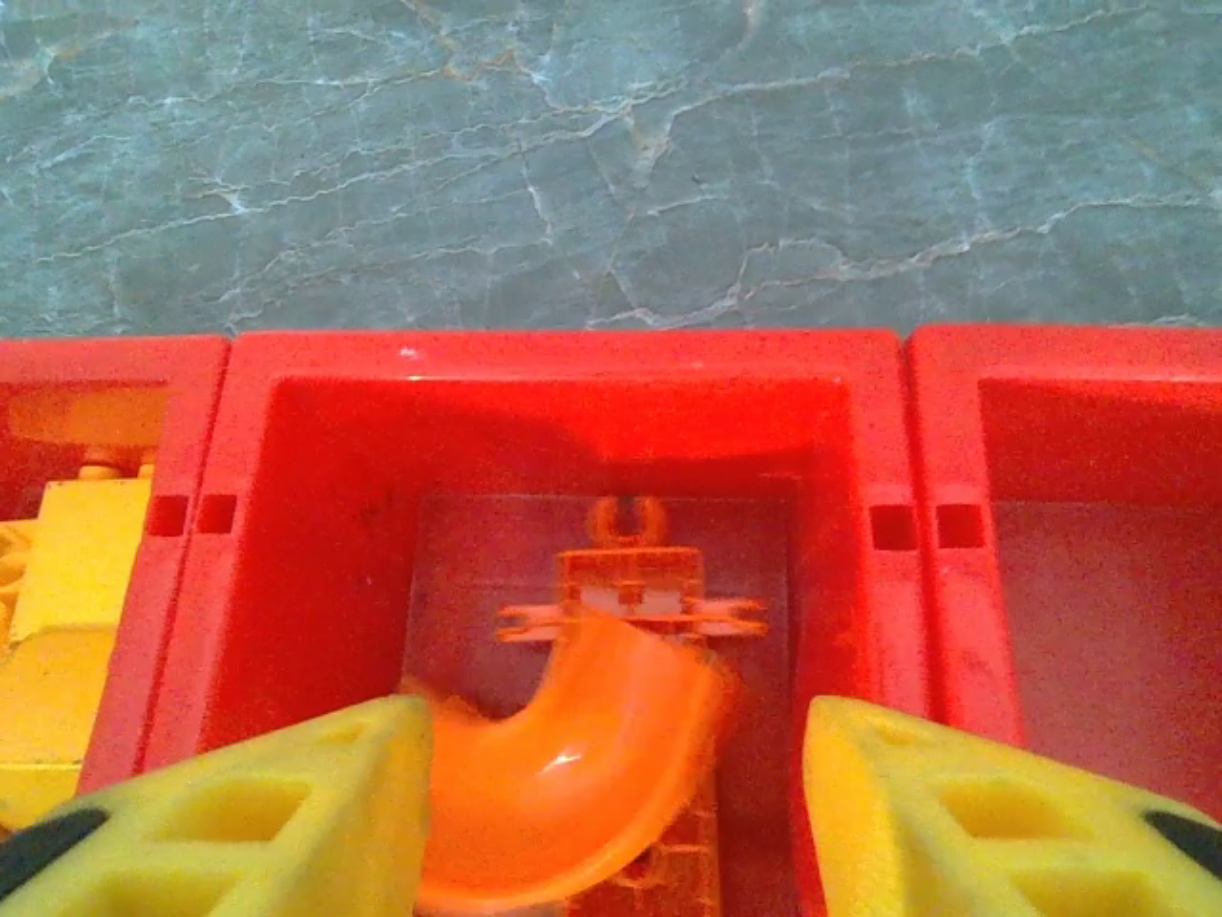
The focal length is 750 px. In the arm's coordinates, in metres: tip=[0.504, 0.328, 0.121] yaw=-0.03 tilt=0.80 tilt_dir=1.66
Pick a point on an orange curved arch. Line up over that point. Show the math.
Orange curved arch: pixel (554, 793)
Spot straight below the gripper: (655, 726)
Offset right in the picture ≈ -0.018 m
Offset up in the picture ≈ -0.012 m
Picture right, in the arm's axes = (cos(yaw), sin(yaw)) = (cos(-0.03), sin(-0.03)) = (1.000, -0.030)
Picture up, in the arm's axes = (-sin(yaw), cos(yaw)) = (0.030, 1.000)
Move = offset right * picture right + offset up * picture up = -0.018 * (1.000, -0.030) + (-0.012) * (0.030, 1.000) = (-0.018, -0.011) m
New position = tip + move = (0.504, 0.328) + (-0.018, -0.011) = (0.486, 0.317) m
Distance to move = sqrt((-0.018)^2 + (-0.011)^2) = 0.021 m
Lined up to begin with (within 0.02 m)? 0.021 >= 0.02, so no
